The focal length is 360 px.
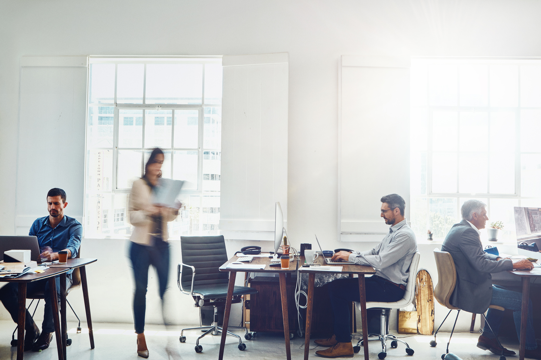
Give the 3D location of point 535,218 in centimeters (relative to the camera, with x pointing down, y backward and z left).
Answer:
(41, -372, -277)

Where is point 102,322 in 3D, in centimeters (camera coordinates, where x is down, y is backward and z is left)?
(172, -429, 203)

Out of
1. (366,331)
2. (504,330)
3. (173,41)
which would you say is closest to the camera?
(366,331)

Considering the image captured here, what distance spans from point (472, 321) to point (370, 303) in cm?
167

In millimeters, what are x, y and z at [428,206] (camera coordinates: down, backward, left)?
(342, -4523, -2014)

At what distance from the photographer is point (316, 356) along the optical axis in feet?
10.9

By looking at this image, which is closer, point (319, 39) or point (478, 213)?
point (478, 213)

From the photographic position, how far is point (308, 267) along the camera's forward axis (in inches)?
120

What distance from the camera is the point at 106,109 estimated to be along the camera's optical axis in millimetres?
4621

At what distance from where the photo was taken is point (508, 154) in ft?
14.7

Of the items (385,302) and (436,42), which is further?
(436,42)

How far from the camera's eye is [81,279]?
3461 millimetres

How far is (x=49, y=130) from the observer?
4461 mm

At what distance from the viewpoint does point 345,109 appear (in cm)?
429

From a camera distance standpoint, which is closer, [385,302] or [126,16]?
[385,302]

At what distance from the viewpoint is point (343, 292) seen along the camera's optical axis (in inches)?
130

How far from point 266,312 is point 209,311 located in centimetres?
74

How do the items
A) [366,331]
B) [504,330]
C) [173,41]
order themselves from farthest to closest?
[173,41]
[504,330]
[366,331]

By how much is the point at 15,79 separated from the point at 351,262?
468 cm

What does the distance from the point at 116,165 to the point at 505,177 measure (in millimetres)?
4944

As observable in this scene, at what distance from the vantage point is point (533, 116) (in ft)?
14.7

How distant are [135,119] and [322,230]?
2774 millimetres

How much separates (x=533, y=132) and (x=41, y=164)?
6161mm
